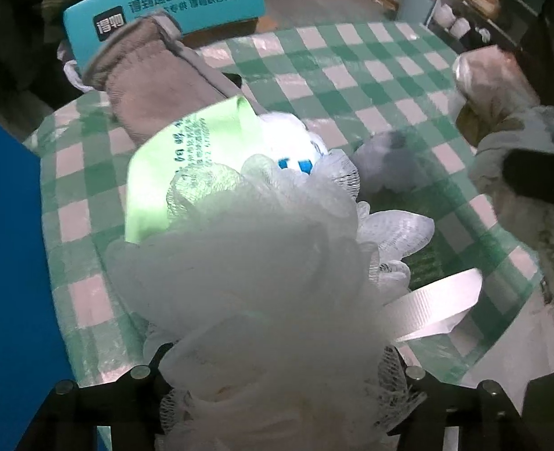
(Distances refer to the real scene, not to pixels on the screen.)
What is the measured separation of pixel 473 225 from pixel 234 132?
23.4 cm

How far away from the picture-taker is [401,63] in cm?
30.2

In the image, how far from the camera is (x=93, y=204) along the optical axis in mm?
194

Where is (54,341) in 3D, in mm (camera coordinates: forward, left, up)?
(135, 158, -78)

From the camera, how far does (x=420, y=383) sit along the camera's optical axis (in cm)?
6.5

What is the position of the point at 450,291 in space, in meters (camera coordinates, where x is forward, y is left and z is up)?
(0.082, -0.062, -0.022)

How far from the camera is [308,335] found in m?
0.078

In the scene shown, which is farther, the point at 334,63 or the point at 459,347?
the point at 334,63

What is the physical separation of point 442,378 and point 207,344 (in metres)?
0.173

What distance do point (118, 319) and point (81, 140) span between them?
0.178 m

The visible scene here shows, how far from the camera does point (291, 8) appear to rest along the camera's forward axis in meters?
0.995

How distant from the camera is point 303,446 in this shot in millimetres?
60

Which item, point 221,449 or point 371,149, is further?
point 371,149

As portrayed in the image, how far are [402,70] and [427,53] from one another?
8.1 cm

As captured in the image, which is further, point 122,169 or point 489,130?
point 122,169

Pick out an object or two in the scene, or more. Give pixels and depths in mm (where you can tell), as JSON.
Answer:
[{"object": "green-and-white plastic bag", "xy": [187, 154], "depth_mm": 126}, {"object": "white mesh bath pouf", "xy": [268, 267]}, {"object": "grey fleece mitten", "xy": [160, 86], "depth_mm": 162}, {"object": "tabletop", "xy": [367, 77], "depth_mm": 286}]

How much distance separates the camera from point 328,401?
0.068 meters

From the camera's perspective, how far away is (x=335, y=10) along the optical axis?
1029 mm
